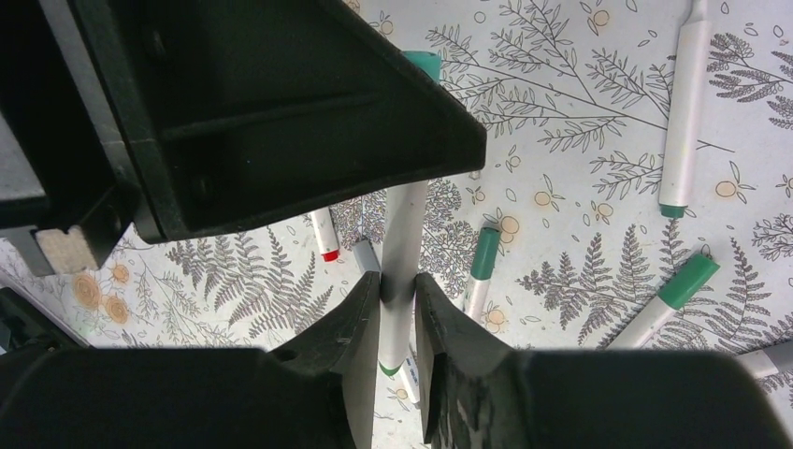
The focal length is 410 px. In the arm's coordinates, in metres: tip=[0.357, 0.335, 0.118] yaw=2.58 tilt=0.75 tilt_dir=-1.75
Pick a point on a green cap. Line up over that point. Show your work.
Green cap: at (700, 267)
Where the gripper would land: (398, 278)
Offset right in the picture ≈ 0.128 m
Offset up in the picture ≈ -0.013 m (measured in the arm's xy plane; from this camera angle, the point appears above the landing spot)
Picture right, in the arm's axes = (cos(yaw), sin(yaw)) = (cos(2.58), sin(2.58)) = (-0.846, 0.533)
Picture up, in the arm's axes = (-sin(yaw), cos(yaw)) = (-0.533, -0.846)
Move = offset right * picture right + offset up * picture up = 0.128 * (-0.846, 0.533) + (-0.013) * (-0.533, -0.846) = (-0.101, 0.079) m
New position = tip + move = (0.357, 0.335) + (-0.101, 0.079) = (0.256, 0.414) m
Distance to move = sqrt((-0.101)^2 + 0.079^2) = 0.128 m
Lined up before the move (within 0.02 m)? 0.128 >= 0.02, so no
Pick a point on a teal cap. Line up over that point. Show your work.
Teal cap: at (425, 60)
Where the gripper would land: (398, 278)
Offset right in the picture ≈ 0.017 m
Offset up in the picture ≈ 0.071 m
Picture right, in the arm's axes = (cos(yaw), sin(yaw)) = (cos(2.58), sin(2.58)) = (-0.846, 0.533)
Picture up, in the arm's axes = (-sin(yaw), cos(yaw)) = (-0.533, -0.846)
Move = offset right * picture right + offset up * picture up = 0.017 * (-0.846, 0.533) + 0.071 * (-0.533, -0.846) = (-0.052, -0.051) m
New position = tip + move = (0.357, 0.335) + (-0.052, -0.051) = (0.305, 0.284) m
Distance to move = sqrt((-0.052)^2 + (-0.051)^2) = 0.073 m
Lined up before the move (within 0.02 m)? 0.073 >= 0.02, so no
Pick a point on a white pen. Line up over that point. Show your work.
White pen: at (695, 30)
Where the gripper would land: (398, 278)
Offset right in the picture ≈ 0.111 m
Offset up in the picture ≈ 0.101 m
Picture right, in the arm's axes = (cos(yaw), sin(yaw)) = (cos(2.58), sin(2.58)) = (-0.846, 0.533)
Picture up, in the arm's axes = (-sin(yaw), cos(yaw)) = (-0.533, -0.846)
Move = offset right * picture right + offset up * picture up = 0.111 * (-0.846, 0.533) + 0.101 * (-0.533, -0.846) = (-0.148, -0.026) m
New position = tip + move = (0.357, 0.335) + (-0.148, -0.026) = (0.209, 0.309) m
Distance to move = sqrt((-0.148)^2 + (-0.026)^2) = 0.150 m
Lined up before the move (within 0.02 m)? 0.150 >= 0.02, so no
